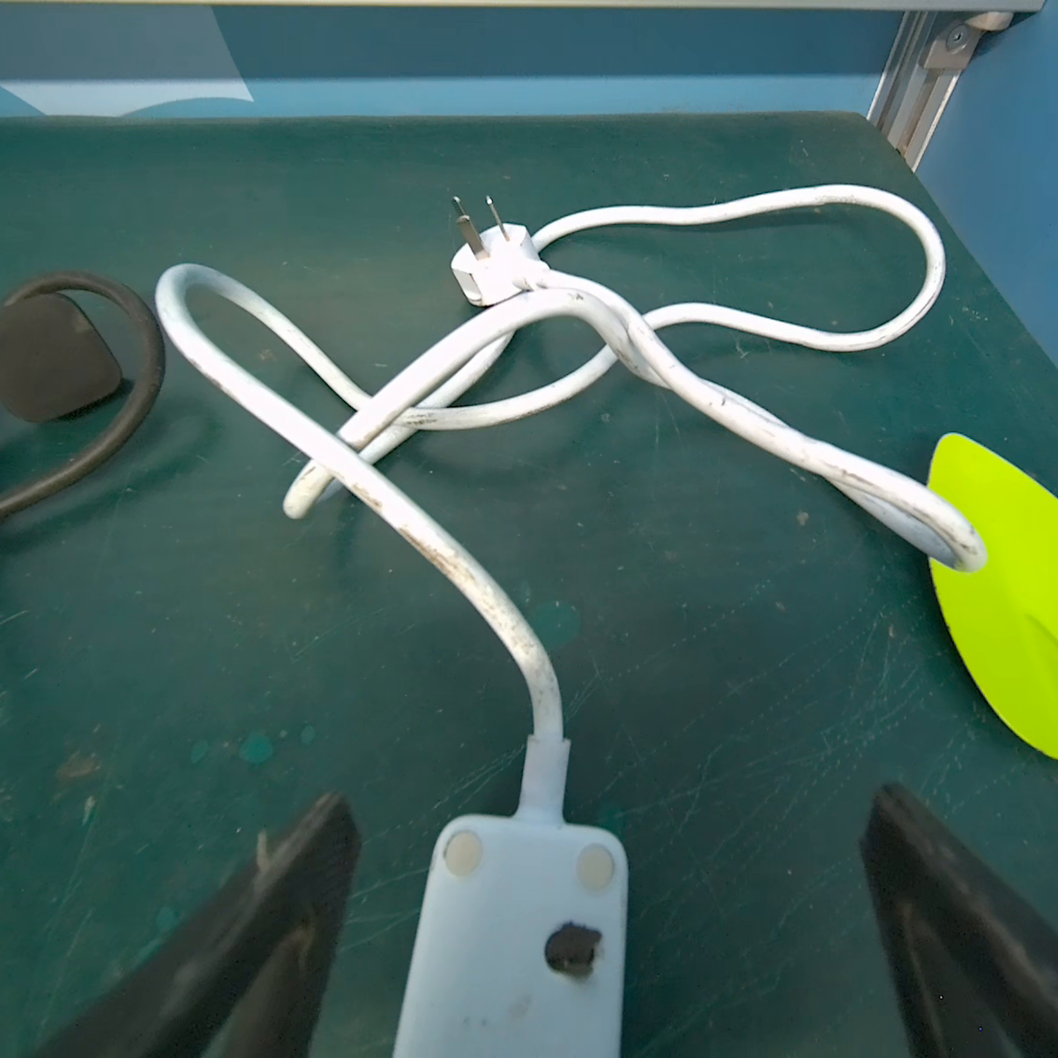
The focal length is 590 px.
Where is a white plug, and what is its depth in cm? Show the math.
Location: (495, 266)
Edge pixels: (452, 264), (523, 226)
Apparent span = sqrt((523 - 452)^2 + (264 - 226)^2) = 81 px
Real span: about 3.6 cm
Distance = focal length * real span / apparent span = 590 * 3.6 / 81 = 26.2 cm
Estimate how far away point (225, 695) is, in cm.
17.2
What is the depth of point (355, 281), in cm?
27.2
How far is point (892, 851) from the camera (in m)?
0.08
